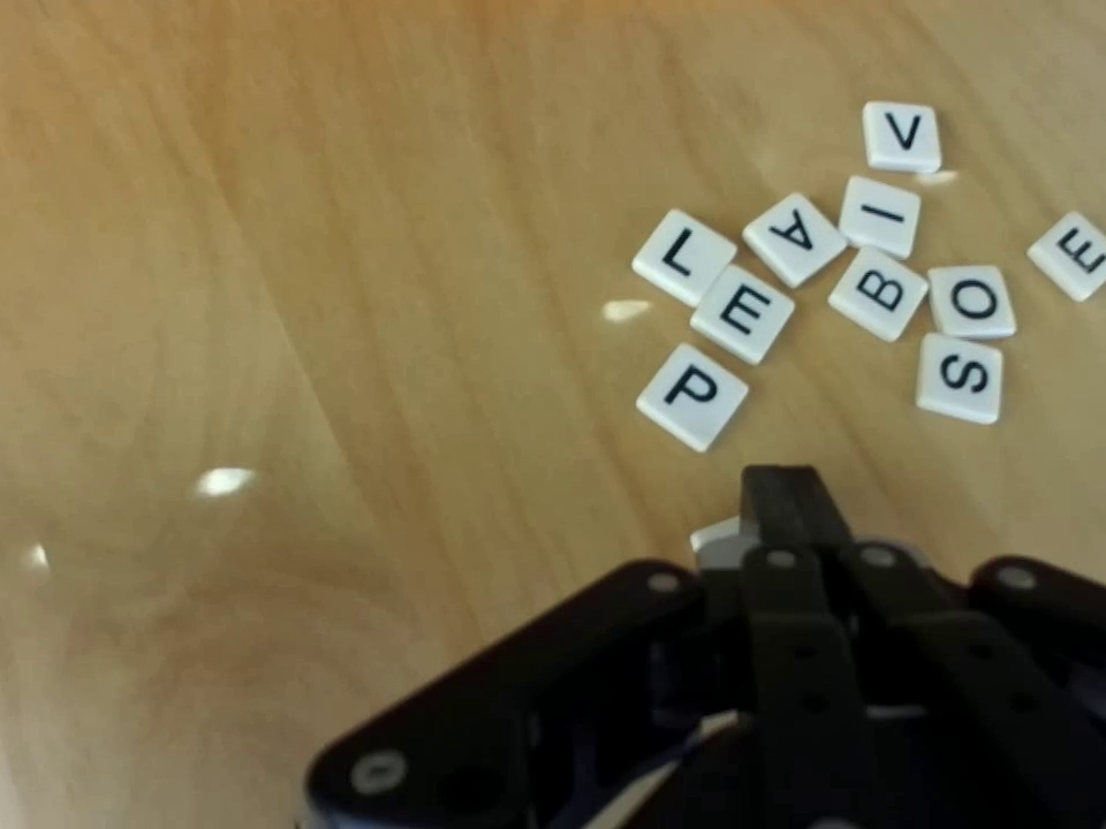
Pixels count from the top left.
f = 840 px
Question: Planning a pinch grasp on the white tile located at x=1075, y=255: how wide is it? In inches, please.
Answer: roughly 0.7 inches

